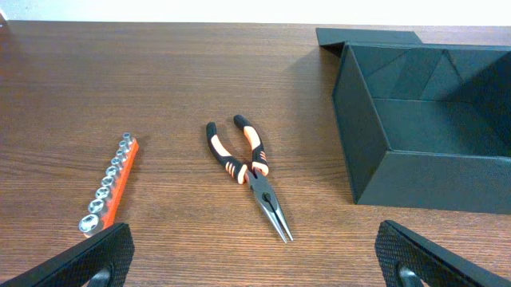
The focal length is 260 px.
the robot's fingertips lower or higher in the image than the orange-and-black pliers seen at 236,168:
lower
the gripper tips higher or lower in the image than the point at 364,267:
higher
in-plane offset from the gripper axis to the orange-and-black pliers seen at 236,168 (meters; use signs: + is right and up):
[-0.019, -0.067]
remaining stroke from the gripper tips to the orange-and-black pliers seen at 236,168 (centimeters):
15.5
